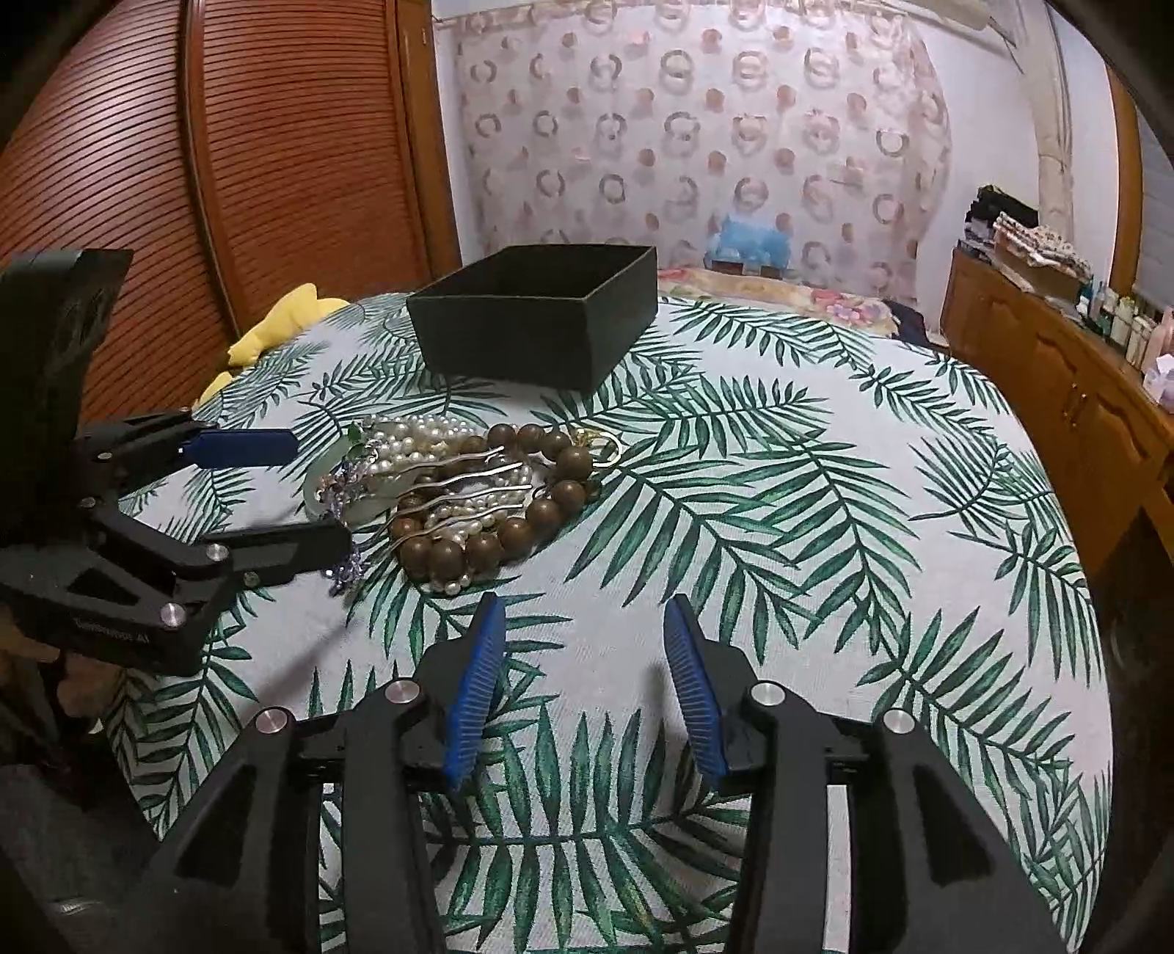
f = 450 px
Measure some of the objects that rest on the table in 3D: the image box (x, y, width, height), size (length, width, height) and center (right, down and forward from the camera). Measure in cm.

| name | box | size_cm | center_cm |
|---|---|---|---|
| brown wooden bead bracelet | [386, 423, 238, 172] | [11.0, 6.5, 1.7] | [-3.0, 0.4, 18.6] |

